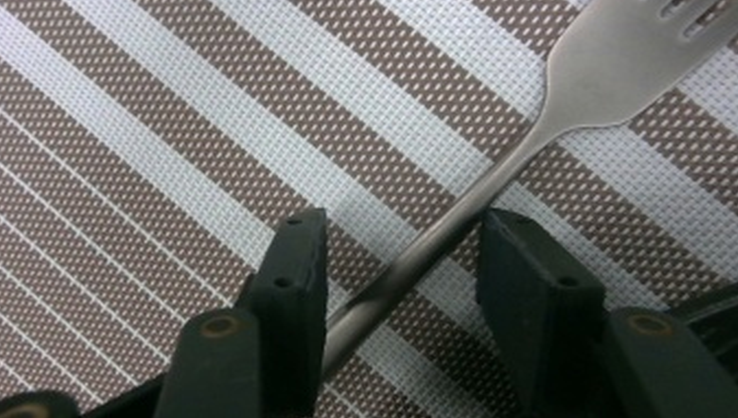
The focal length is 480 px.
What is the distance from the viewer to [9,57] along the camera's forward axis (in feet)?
0.411

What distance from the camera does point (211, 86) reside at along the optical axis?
0.116m

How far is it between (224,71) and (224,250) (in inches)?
1.76

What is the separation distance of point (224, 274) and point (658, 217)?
0.339 feet

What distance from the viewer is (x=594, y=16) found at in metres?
0.099

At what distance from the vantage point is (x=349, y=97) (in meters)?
0.111

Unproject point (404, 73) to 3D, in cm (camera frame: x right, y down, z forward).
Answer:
(0.8, -3.1, 10.8)

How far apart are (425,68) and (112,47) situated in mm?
79

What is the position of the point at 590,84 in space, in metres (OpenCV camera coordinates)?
(0.047, -0.026, 0.101)

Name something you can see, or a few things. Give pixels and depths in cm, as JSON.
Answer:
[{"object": "striped placemat", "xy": [123, 169], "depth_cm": 12.4}, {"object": "metal fork", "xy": [515, 158], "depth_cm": 10.5}]

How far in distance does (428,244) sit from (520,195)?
0.023 m

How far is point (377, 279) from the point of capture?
0.114 metres

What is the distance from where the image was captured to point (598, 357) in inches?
2.54

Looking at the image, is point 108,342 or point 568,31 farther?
point 108,342

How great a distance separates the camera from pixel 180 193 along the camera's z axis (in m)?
0.122

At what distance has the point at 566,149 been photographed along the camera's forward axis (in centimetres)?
10.4

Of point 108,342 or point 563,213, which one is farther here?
point 108,342
